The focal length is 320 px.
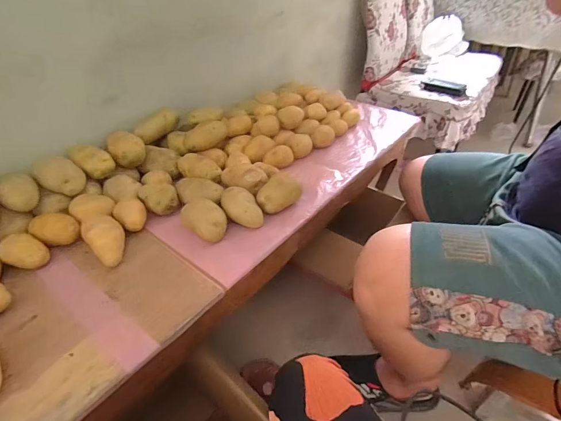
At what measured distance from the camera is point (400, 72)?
146.8 cm

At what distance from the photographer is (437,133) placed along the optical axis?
4.165 ft

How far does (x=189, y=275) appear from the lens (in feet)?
1.65

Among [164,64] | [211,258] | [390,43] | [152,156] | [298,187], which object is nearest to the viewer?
[211,258]

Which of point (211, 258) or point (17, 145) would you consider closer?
point (211, 258)

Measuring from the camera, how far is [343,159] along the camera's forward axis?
2.596 ft

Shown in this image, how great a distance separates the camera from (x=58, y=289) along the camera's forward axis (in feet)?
1.61

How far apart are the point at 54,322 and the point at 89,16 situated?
2.266ft

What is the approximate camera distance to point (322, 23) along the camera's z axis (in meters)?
1.14

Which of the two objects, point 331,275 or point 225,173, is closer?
point 225,173

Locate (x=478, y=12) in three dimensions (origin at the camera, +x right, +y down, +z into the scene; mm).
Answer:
(983, -980, 1597)

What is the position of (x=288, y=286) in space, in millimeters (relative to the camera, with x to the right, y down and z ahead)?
(24, 238, 1005)

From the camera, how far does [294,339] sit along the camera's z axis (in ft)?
3.18

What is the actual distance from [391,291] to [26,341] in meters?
0.51

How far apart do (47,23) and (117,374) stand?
2.393 ft

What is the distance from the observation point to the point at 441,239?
0.49 m

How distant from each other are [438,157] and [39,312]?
2.963 ft

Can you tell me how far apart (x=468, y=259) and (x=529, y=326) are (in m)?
0.12

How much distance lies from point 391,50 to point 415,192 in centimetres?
83.1

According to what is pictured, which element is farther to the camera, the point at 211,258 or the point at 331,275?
the point at 331,275

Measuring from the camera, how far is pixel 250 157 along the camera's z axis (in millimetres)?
757

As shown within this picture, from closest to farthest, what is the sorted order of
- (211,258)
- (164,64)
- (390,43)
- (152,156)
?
(211,258) < (152,156) < (164,64) < (390,43)

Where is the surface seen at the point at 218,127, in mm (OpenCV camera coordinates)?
(-143, -190, 737)
